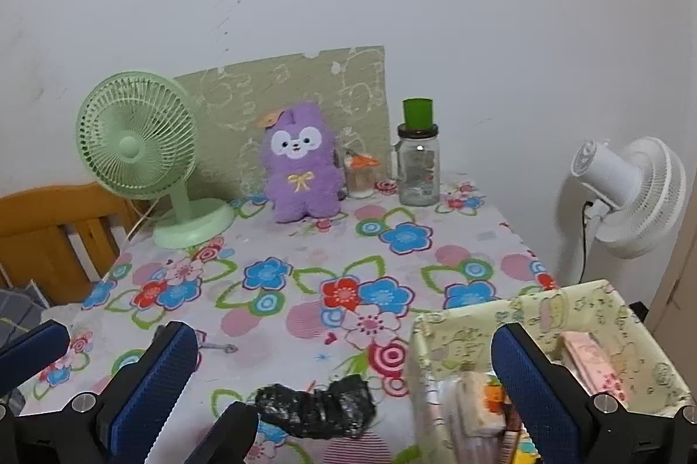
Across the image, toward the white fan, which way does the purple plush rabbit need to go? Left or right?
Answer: right
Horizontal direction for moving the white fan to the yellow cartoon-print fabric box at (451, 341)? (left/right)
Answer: left
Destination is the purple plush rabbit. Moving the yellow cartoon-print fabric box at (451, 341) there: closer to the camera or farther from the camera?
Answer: farther
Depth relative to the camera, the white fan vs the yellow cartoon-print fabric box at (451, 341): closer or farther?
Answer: farther
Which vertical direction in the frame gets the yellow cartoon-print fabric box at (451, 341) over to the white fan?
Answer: up
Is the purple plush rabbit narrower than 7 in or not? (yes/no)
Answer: yes
